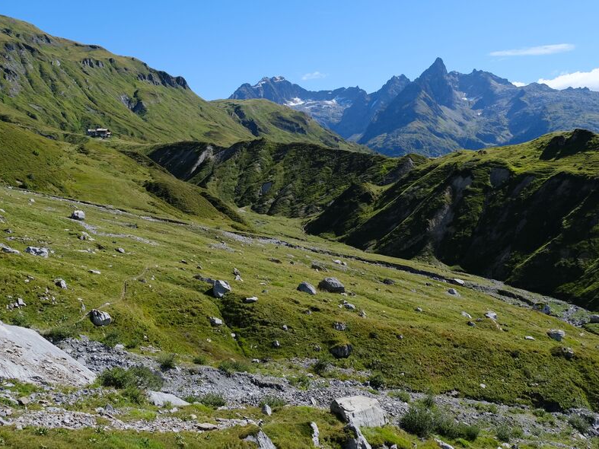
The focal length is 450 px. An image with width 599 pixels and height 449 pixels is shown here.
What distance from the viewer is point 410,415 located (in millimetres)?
32905

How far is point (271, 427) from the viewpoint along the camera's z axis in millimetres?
25440

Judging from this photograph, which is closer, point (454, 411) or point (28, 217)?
point (454, 411)

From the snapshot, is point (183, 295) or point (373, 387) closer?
point (373, 387)

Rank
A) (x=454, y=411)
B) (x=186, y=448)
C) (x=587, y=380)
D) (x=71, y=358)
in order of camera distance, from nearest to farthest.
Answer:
(x=186, y=448)
(x=71, y=358)
(x=454, y=411)
(x=587, y=380)

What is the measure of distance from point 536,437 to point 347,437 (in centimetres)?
2309

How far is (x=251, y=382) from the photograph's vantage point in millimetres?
38482

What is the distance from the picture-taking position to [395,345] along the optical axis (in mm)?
51531

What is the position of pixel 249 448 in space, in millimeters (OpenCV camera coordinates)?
(-2433, 11045, 22133)

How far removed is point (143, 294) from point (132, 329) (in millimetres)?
8267

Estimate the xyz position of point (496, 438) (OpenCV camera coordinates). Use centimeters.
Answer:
(1630, 1771, 3575)

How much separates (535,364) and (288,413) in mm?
37175

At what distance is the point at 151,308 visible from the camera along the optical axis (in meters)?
48.4

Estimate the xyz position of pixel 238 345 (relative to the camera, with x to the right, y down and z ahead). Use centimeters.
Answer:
(-637, 1282, 4776)

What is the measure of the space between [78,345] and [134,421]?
1560cm

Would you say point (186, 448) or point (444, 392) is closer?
point (186, 448)

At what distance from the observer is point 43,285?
42.7m

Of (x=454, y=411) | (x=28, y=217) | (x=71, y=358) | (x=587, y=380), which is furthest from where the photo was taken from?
(x=28, y=217)

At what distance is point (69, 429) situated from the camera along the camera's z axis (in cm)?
2058

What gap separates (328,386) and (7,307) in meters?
27.8

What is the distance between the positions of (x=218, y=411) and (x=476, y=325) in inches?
2012

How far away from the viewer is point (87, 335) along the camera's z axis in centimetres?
3876

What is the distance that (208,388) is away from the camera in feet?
116
